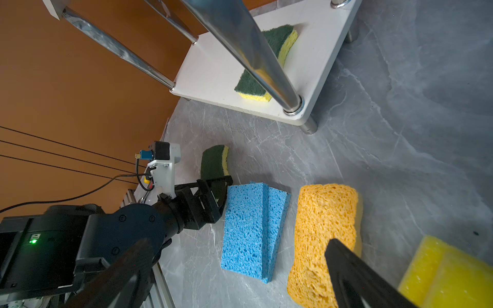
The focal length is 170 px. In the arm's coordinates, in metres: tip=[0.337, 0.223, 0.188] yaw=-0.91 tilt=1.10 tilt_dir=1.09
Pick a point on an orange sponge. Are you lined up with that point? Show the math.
Orange sponge: at (323, 234)
Going straight down, the gripper lands at: (309, 246)
Offset right in the image ≈ 0.015 m
Offset up in the image ≈ 0.009 m
Image right, in the arm's axes = (cos(yaw), sin(yaw)) = (cos(-0.91), sin(-0.91)) = (0.614, -0.790)
Image up, in the arm's axes = (-sin(yaw), cos(yaw)) = (0.790, 0.614)
Move = offset right × image right + offset up × image up = 0.015 × (0.614, -0.790) + 0.009 × (0.790, 0.614) = (0.016, -0.006) m
Goal = tip + move = (0.337, 0.223) + (0.016, -0.006) = (0.353, 0.217) m
Distance to move = √(0.016² + (-0.006)²) = 0.017 m
Lined up (within 0.02 m)? 0.017 < 0.02, so yes
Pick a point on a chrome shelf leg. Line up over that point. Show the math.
Chrome shelf leg: at (253, 53)
Going straight down, the gripper lands at: (309, 246)
Offset right in the image ≈ 0.010 m, ignoring height (the point only appears left of the landing spot because of the viewpoint)
Offset up in the image ≈ 0.155 m
Image right, in the arm's axes = (cos(yaw), sin(yaw)) = (cos(-0.91), sin(-0.91)) = (0.614, -0.790)
Image up, in the arm's axes = (-sin(yaw), cos(yaw)) = (0.790, 0.614)
Move = offset right × image right + offset up × image up = 0.010 × (0.614, -0.790) + 0.155 × (0.790, 0.614) = (0.129, 0.087) m
Goal = tip + move = (0.337, 0.223) + (0.129, 0.087) = (0.466, 0.310) m
Distance to move = √(0.129² + 0.087²) = 0.156 m
Lined up to begin with (within 0.02 m)? 0.156 ≥ 0.02, so no
